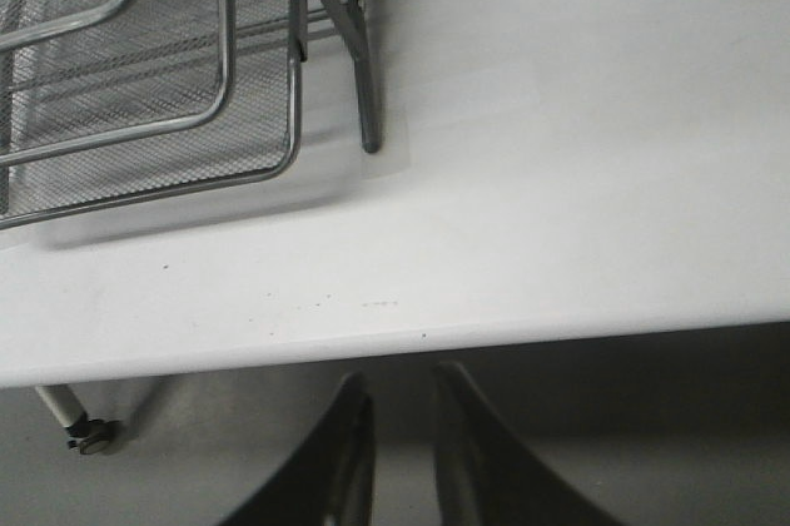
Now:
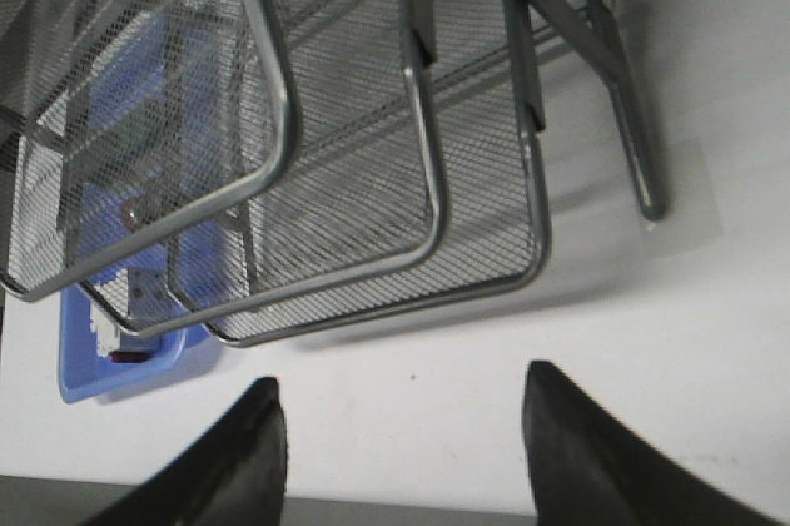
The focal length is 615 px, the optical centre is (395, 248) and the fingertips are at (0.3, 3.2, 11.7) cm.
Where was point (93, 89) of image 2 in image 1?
out of view
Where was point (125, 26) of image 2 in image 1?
out of view
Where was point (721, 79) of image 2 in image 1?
[423, 71]
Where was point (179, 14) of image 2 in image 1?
out of view
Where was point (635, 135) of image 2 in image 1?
[366, 95]
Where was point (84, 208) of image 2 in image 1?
out of view
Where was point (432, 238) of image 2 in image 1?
[217, 103]
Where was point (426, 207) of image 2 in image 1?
[217, 77]
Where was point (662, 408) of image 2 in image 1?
[357, 275]
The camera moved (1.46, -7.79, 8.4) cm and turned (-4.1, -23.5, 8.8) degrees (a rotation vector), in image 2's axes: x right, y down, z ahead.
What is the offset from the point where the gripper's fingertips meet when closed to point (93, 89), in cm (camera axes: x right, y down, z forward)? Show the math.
Same point in image 1: out of view, so can't triangulate
Depth ≈ 27.7 cm
Right of the camera = (x - centre x) · depth / focal length = (93 - 395) · 27.7 / 615 = -13.6 cm
Down from the camera = (y - centre y) · depth / focal length = (89 - 248) · 27.7 / 615 = -7.2 cm
Offset = (right, down, depth) - fingertips = (-13.6, -7.2, 27.7) - (0.3, 3.2, 11.7) = (-13.9, -10.4, 16.0) cm
Between the fingers? no
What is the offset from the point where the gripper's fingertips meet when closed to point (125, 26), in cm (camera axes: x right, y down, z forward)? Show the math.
Same point in image 1: out of view, so can't triangulate
Depth ≈ 26.5 cm
Right of the camera ≈ -11.5 cm
Down from the camera ≈ -9.4 cm
Offset = (right, down, depth) - fingertips = (-11.5, -9.4, 26.5) - (0.3, 3.2, 11.7) = (-11.8, -12.6, 14.8) cm
Between the fingers? no
